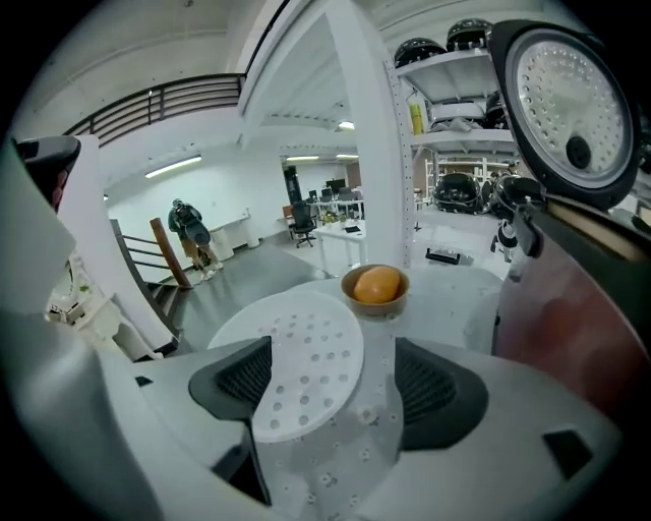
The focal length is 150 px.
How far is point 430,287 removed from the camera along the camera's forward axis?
0.29 meters

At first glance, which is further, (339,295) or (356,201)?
(356,201)

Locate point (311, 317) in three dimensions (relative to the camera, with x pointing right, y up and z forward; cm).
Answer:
(-3.1, -9.1, 26.3)

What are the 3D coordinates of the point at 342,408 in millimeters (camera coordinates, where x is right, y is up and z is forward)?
(15, -161, 137)

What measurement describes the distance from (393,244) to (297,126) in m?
3.53

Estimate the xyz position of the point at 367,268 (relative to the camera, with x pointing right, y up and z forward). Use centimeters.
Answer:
(7.9, -0.3, 30.8)

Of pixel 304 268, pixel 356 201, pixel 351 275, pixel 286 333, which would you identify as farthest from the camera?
pixel 356 201

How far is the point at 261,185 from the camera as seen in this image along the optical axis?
141.55 inches

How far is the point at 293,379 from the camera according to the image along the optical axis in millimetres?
173

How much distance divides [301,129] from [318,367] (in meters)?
4.33

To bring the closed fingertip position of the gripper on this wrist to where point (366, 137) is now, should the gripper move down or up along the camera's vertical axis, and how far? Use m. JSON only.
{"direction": "up", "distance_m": 0.778}

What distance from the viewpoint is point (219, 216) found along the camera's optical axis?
3.17m

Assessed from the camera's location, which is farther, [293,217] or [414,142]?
[293,217]

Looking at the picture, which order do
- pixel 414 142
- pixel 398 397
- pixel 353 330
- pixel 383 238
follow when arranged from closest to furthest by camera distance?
pixel 398 397, pixel 353 330, pixel 414 142, pixel 383 238

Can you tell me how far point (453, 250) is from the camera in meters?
0.61

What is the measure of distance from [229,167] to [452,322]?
4565 mm

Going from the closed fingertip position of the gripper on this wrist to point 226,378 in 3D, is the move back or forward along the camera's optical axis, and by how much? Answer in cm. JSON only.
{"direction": "back", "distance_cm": 5.6}

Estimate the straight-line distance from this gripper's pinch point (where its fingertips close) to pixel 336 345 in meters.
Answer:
0.12

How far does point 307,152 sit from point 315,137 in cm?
95.1

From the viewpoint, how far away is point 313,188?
19.314 feet

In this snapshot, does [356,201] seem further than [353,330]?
Yes

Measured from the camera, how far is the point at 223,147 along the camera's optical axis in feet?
8.88

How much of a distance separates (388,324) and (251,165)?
4.55 m

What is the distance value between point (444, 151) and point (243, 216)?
4049 mm

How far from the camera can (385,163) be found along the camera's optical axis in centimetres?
70.9

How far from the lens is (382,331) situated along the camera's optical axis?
0.22 m

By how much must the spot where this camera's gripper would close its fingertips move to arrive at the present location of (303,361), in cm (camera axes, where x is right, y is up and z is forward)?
(-2.9, -8.2, 8.9)
